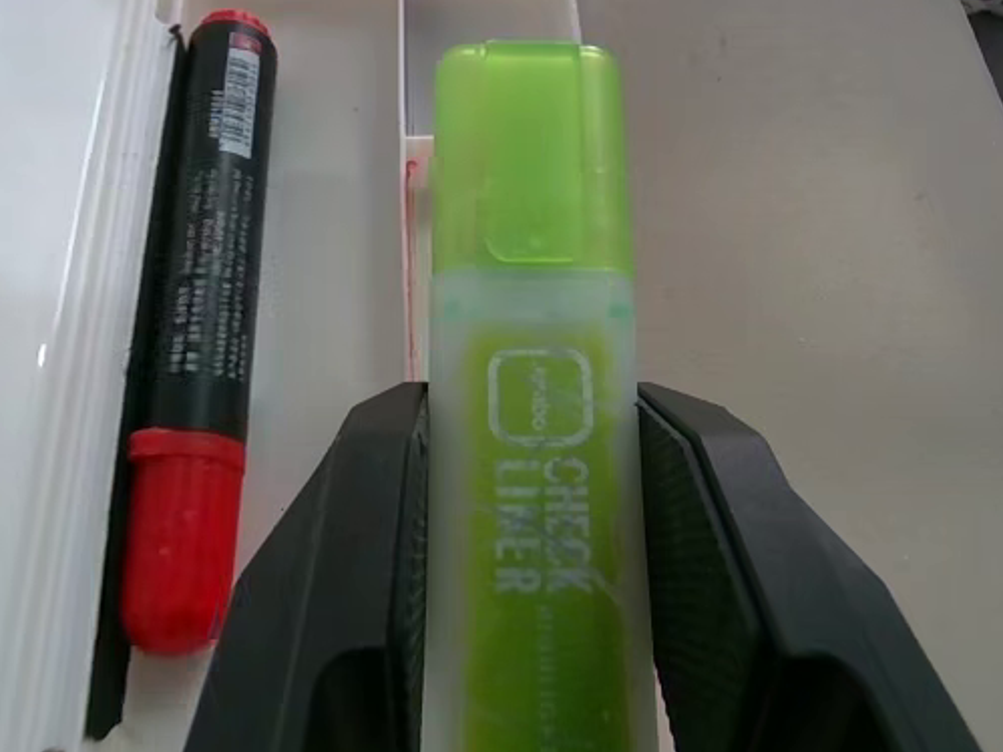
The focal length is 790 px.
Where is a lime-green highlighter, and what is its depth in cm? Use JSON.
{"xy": [541, 672], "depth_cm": 7.9}
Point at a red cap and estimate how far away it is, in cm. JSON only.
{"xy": [179, 566], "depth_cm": 12.9}
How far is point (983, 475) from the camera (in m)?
0.158
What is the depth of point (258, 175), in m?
0.165
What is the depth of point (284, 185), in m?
0.175
